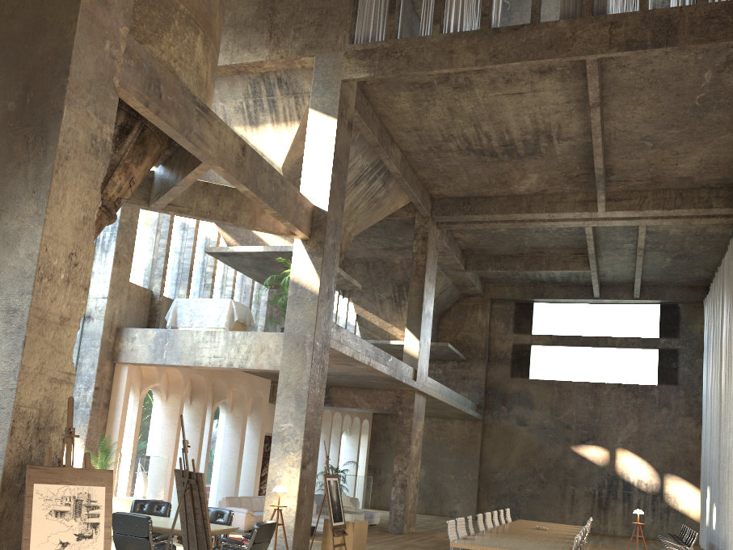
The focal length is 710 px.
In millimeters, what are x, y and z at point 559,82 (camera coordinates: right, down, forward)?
(3725, -3681, 14181)

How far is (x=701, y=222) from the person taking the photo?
61.9 feet

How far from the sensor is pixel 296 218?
1254 cm

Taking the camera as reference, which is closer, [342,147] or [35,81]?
[35,81]

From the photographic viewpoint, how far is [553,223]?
65.6 feet

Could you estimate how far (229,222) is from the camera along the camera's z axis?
12.6 m

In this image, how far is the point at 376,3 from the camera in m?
14.4

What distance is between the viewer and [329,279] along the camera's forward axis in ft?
43.1

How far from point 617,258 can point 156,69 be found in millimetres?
18841

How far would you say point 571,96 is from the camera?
14637mm

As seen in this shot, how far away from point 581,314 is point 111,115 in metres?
52.9

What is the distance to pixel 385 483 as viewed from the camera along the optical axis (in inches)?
1099

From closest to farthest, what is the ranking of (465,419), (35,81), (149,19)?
1. (35,81)
2. (149,19)
3. (465,419)

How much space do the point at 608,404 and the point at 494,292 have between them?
6210mm

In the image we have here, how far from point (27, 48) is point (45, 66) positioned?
318 mm

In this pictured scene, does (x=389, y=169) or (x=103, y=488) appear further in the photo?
(x=389, y=169)

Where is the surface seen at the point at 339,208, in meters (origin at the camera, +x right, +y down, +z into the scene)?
(-0.52, -1.23, 13.60)

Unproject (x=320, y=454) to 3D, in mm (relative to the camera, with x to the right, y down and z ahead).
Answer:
(-1584, 6144, 23826)

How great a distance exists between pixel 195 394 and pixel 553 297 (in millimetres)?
15871

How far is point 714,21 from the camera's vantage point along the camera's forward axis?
1169cm

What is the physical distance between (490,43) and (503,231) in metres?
10.3

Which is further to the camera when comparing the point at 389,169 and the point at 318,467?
the point at 318,467

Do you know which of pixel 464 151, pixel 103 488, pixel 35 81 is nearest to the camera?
pixel 103 488
